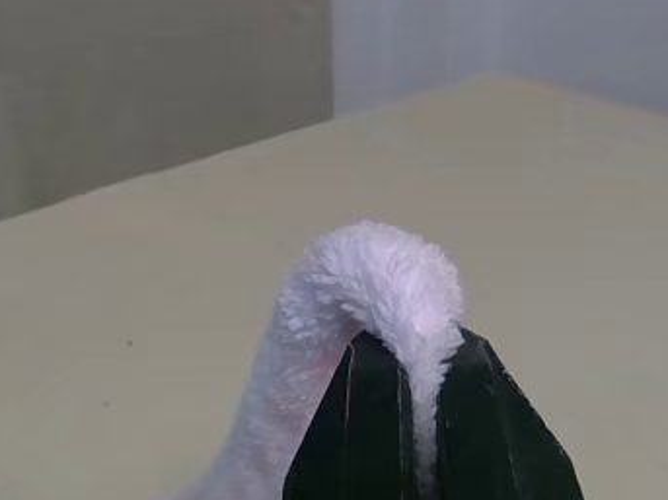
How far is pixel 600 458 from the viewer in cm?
41.6

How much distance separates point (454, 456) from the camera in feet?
0.296

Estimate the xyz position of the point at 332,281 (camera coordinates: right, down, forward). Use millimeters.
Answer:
(0, 5, 127)

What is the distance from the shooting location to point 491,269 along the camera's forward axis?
595 millimetres

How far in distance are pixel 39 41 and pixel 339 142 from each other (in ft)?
1.148

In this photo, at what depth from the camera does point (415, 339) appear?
109 mm

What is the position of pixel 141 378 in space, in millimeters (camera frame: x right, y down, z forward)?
(-125, 84, 493)

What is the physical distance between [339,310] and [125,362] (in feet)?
1.335

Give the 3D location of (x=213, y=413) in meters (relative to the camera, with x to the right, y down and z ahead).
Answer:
(-0.075, 0.101, 0.470)

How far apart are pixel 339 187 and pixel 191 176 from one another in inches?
5.87

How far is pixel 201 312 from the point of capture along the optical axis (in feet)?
1.862

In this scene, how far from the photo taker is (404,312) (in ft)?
0.370

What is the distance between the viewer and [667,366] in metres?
0.499

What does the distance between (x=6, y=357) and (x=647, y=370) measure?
1.366 ft

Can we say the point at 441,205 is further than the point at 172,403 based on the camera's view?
Yes

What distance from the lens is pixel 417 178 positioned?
796mm

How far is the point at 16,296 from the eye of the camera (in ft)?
1.824

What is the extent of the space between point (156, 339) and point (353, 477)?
463 millimetres

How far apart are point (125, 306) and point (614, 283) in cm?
37.0
